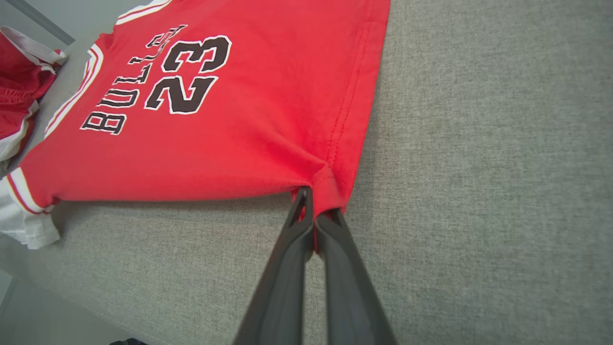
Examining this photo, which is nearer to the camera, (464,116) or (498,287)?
(498,287)

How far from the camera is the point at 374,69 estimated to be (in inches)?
6.22

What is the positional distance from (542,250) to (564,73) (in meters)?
0.098

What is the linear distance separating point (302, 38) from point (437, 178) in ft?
0.474

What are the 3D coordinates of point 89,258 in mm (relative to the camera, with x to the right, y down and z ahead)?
(-196, 78, 204)

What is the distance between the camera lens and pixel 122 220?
7.85 inches

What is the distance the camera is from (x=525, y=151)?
4.62 inches

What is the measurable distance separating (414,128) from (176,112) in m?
0.186

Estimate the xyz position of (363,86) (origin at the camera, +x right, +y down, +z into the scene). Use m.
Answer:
(0.037, -0.056, 0.155)

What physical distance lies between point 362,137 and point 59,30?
1.145 metres

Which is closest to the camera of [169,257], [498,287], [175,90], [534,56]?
[498,287]

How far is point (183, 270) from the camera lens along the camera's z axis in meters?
0.164

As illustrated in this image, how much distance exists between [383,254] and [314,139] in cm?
7.8

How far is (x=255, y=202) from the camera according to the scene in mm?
160

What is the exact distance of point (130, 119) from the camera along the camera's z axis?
219mm

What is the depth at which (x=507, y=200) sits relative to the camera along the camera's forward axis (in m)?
0.114

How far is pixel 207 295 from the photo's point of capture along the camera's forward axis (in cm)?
15.2

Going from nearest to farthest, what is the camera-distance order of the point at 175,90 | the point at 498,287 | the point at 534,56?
the point at 498,287 < the point at 534,56 < the point at 175,90

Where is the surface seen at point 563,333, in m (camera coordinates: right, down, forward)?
(0.108, 0.068, 0.092)

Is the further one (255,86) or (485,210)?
(255,86)

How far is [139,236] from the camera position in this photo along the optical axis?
18.7 cm

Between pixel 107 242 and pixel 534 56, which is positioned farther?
pixel 107 242

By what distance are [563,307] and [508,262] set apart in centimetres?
2.6
